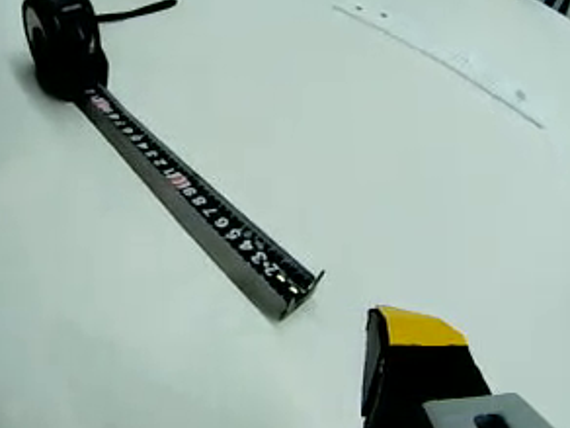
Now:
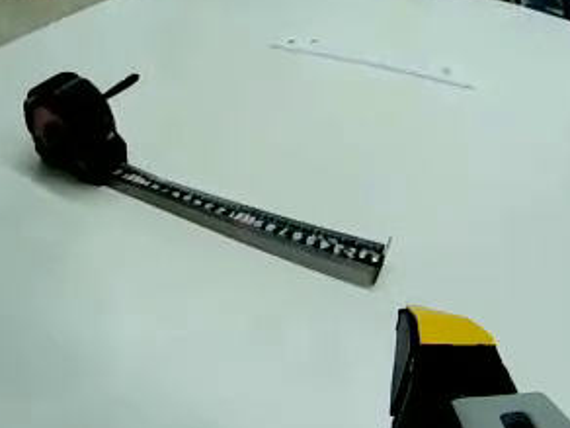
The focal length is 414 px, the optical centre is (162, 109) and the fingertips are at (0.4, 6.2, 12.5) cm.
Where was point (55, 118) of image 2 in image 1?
[38, 21]
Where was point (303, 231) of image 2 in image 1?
[231, 220]
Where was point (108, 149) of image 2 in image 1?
[87, 65]
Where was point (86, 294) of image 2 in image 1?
out of view
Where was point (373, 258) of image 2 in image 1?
[293, 287]
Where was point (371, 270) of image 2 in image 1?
[282, 301]
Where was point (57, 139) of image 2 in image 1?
[42, 43]
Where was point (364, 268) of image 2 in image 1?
[275, 294]
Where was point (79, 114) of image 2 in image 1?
[62, 22]
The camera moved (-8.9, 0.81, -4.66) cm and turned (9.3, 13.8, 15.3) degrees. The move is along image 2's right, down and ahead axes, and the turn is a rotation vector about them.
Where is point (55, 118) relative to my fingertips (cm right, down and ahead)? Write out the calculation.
Match in image 1: (38, 21)
Lens distortion: small
Without the rotation = (38, 21) rotated by (-9.3, -13.8, -15.3) degrees = (-90, 136)
Shift in x = -90 - 55 = -145 px
Pixels from centre = -90 - 162 = -252 px
Depth = (focal length * move right - pixels from centre * move ahead) / shift = (414 * (-8.9) - (-252) * (-4.66)) / (-145) = (-3684.6 - 1174.32) / (-145) = -4858.92 / (-145) = 33.5 cm
Right of the camera ≈ -8.8 cm
Down from the camera ≈ 0.7 cm
From the fingertips = (right, down, depth) - fingertips = (-8.8, 0.7, 33.5) - (0.4, 6.2, 12.5) = (-9.2, -5.5, 21.0) cm
Between the fingers? no
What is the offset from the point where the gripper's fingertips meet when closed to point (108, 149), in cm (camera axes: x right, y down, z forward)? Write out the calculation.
Match in image 1: (87, 65)
Lens distortion: small
Without the rotation = (87, 65) rotated by (-9.3, -13.8, -15.3) degrees = (-23, 168)
Shift in x = -23 - 108 = -131 px
Pixels from centre = -23 - 162 = -185 px
Depth = (focal length * move right - pixels from centre * move ahead) / shift = (414 * (-8.9) - (-185) * (-4.66)) / (-131) = (-3684.6 - 862.1) / (-131) = -4546.7 / (-131) = 34.7 cm
Right of the camera = (x - centre x) * depth / focal length = (108 - 162) * 34.7 / 414 = -4.5 cm
Down from the camera = (y - centre y) * depth / focal length = (149 - 109) * 34.7 / 414 = 3.4 cm
From the fingertips = (right, down, depth) - fingertips = (-4.5, 3.4, 34.7) - (0.4, 6.2, 12.5) = (-4.9, -2.8, 22.2) cm
Between the fingers? no
